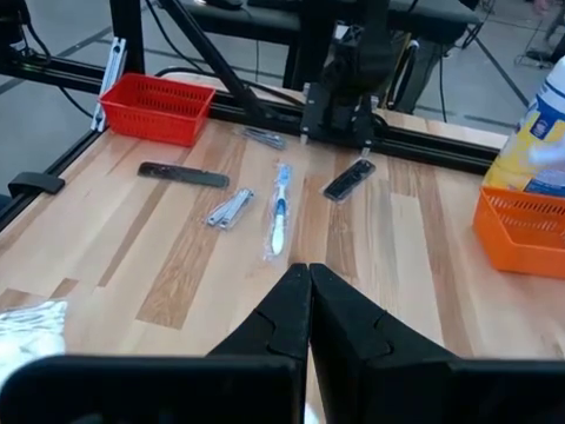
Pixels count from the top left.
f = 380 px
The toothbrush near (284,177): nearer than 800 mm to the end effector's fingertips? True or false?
True.
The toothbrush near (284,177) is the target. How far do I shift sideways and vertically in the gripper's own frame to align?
Right: 6 mm, then down: 90 mm.
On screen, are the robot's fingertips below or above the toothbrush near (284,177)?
Below.
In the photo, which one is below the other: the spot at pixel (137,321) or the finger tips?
The spot at pixel (137,321).
